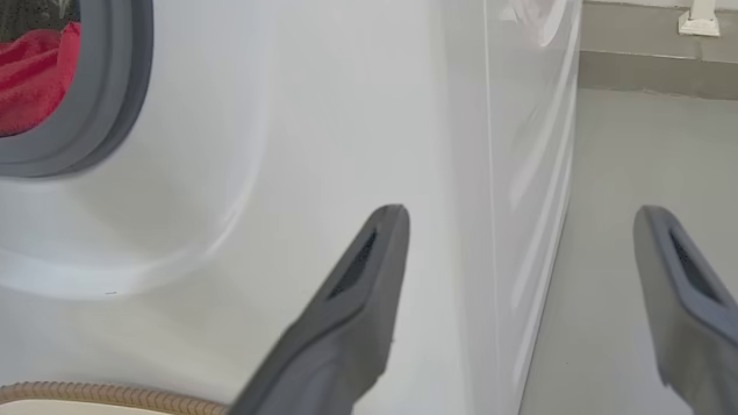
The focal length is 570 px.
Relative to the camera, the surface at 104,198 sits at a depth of 36.2 cm.
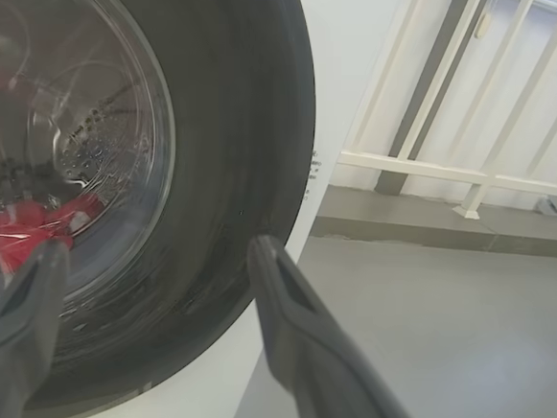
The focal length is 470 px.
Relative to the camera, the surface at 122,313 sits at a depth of 37.0 cm.
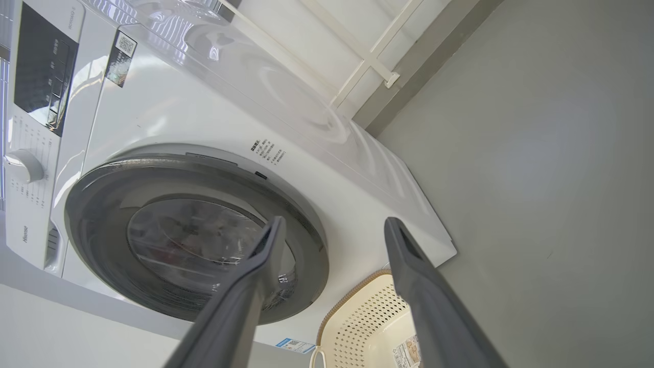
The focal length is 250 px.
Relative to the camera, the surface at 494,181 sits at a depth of 58.8 cm.
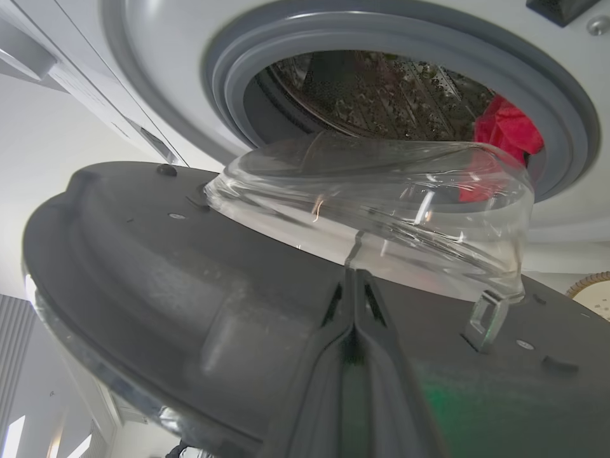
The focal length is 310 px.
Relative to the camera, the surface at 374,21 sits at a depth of 15.3 cm.
